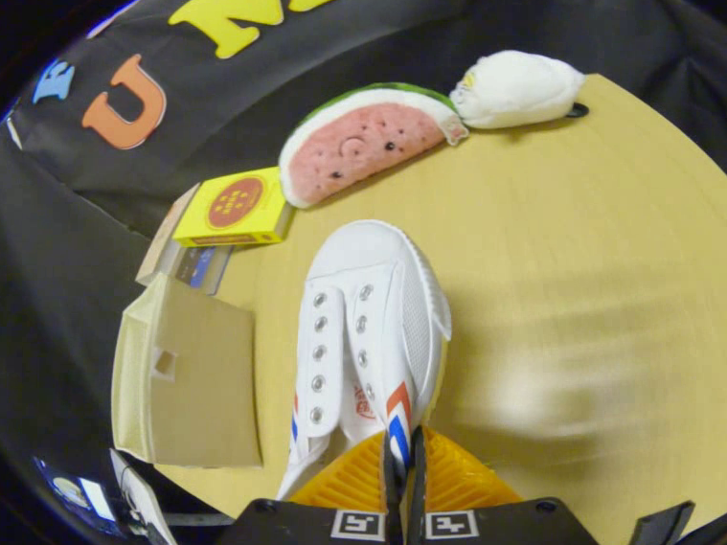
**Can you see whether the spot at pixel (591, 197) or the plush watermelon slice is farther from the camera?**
the plush watermelon slice

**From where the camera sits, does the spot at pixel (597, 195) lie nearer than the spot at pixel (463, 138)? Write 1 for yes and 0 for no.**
1

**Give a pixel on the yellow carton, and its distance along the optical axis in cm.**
(235, 207), 54.4 cm

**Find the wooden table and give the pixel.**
(606, 279)

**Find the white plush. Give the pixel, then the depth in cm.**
(515, 87), 28.4 cm

